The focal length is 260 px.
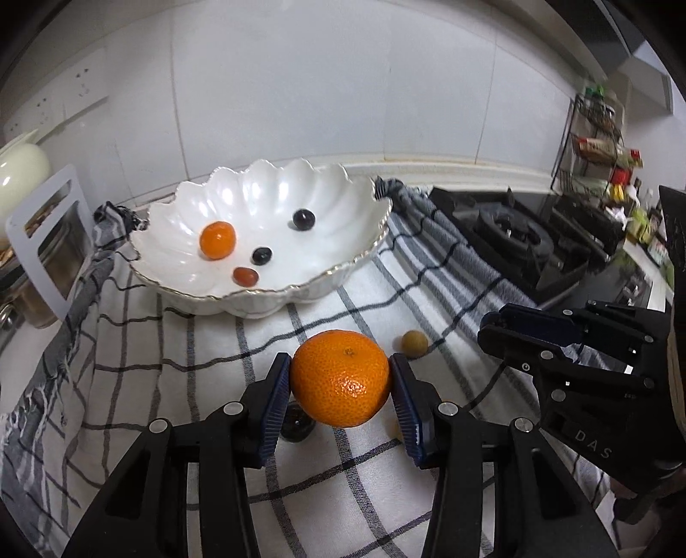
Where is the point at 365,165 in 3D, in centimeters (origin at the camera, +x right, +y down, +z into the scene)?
(4.4, -21.9, 42.3)

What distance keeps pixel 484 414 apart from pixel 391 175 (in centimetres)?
42.2

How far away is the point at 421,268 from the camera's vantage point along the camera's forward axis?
0.270m

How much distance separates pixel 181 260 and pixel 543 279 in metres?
0.455

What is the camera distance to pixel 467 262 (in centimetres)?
25.4

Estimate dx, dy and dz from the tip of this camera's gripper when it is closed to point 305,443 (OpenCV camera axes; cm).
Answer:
(-2.4, 7.0, 2.9)

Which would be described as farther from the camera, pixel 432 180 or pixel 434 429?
pixel 432 180

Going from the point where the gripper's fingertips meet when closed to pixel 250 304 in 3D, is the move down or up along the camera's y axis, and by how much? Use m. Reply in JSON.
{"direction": "up", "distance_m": 0.026}

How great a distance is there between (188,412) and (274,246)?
205mm

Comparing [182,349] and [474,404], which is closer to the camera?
[474,404]

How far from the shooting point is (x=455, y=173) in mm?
495

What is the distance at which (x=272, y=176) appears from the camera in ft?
1.171

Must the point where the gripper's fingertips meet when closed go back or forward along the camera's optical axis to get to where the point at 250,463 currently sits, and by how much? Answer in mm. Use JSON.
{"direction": "back", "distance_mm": 69}

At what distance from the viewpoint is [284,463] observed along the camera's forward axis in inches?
5.82

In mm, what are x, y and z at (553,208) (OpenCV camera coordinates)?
(541, -210, 481)

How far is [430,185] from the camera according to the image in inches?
18.77

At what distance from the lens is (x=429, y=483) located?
138 mm

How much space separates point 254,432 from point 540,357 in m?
0.126

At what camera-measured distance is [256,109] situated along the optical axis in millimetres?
305

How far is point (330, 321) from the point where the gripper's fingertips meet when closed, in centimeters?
10.7

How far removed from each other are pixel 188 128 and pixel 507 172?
28.09 inches

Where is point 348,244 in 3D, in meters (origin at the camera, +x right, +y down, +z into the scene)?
(0.009, -0.053, 0.293)

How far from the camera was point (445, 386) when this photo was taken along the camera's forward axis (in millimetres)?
192

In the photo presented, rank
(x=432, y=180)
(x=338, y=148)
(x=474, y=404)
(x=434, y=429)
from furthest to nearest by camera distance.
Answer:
(x=432, y=180) > (x=338, y=148) > (x=474, y=404) > (x=434, y=429)

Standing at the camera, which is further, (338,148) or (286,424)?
(338,148)

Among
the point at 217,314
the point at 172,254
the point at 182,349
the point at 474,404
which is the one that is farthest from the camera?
the point at 172,254

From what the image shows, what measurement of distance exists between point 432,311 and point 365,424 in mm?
125
